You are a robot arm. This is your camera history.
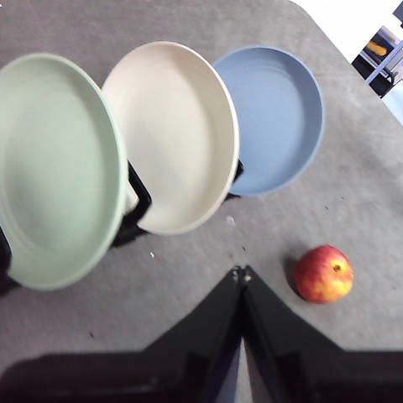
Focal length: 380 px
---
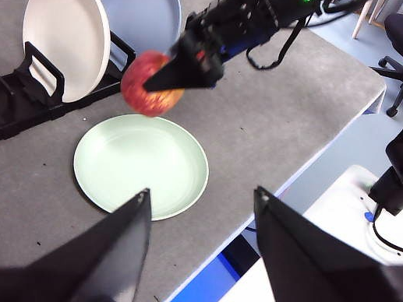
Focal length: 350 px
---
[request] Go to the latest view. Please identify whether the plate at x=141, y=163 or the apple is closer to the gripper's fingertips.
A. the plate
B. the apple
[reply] B. the apple
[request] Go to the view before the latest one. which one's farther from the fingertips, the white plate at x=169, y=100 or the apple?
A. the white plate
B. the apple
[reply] B. the apple
